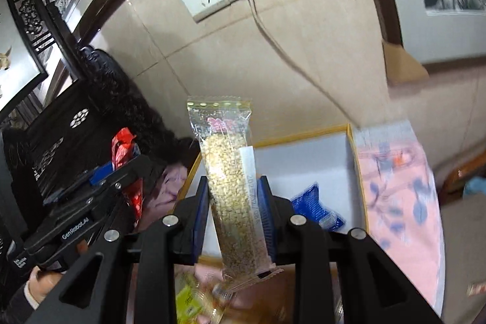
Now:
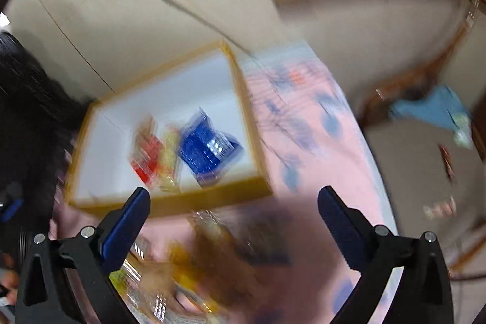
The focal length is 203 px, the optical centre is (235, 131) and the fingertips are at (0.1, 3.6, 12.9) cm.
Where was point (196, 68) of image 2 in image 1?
[317, 144]
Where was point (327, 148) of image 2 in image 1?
[411, 234]
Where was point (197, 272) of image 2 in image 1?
out of view
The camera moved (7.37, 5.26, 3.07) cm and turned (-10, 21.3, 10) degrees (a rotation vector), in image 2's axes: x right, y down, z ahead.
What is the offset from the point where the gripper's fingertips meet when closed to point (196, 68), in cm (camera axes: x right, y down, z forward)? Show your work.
In image 1: (317, 144)
Lens distortion: too large to triangulate
Estimated depth ≈ 33.7 cm
Right of the camera ≈ -6.7 cm
Down from the camera ≈ -10.9 cm
From the fingertips = (right, down, depth) − fingertips = (-6.7, -10.9, 33.7) − (0.1, 3.6, 12.9) = (-6.8, -14.5, 20.8) cm
Is that point where the fingertips would close? no
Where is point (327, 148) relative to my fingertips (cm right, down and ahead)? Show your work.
In image 1: (411, 234)
Lens distortion: too large to triangulate
Estimated depth ≈ 28.2 cm
Right of the camera ≈ 13.8 cm
Down from the camera ≈ 2.6 cm
From the fingertips = (right, down, depth) − fingertips = (13.8, 2.6, 28.2) − (0.1, 3.6, 12.9) = (13.7, -1.0, 15.3) cm
Is that point where the fingertips would close? no
